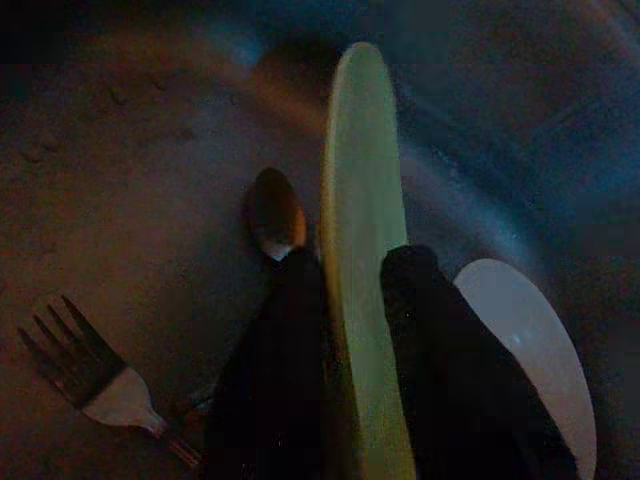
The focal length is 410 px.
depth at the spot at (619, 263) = 31 cm
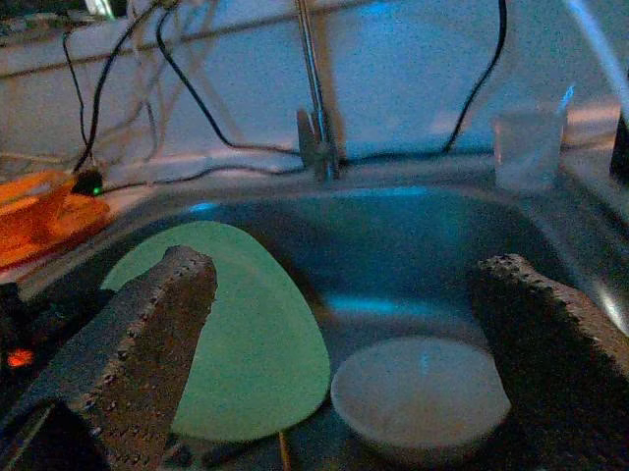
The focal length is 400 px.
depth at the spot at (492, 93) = 45 cm
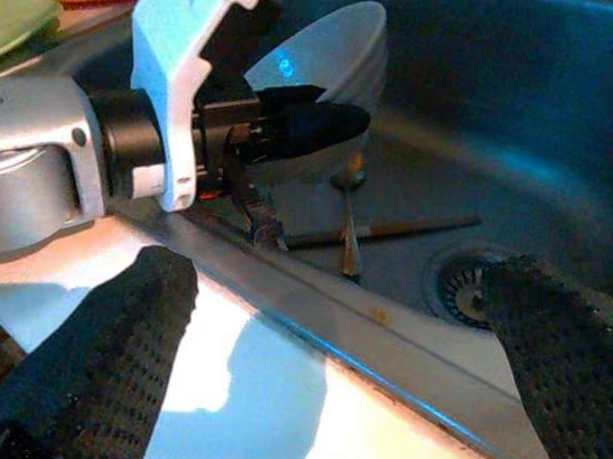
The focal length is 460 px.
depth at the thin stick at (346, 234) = 44 cm
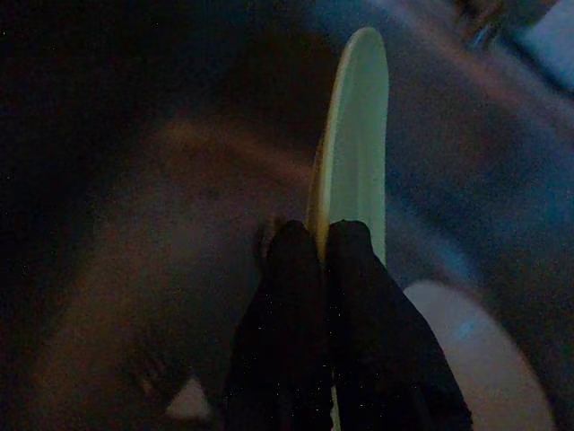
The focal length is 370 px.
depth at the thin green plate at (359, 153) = 20 cm
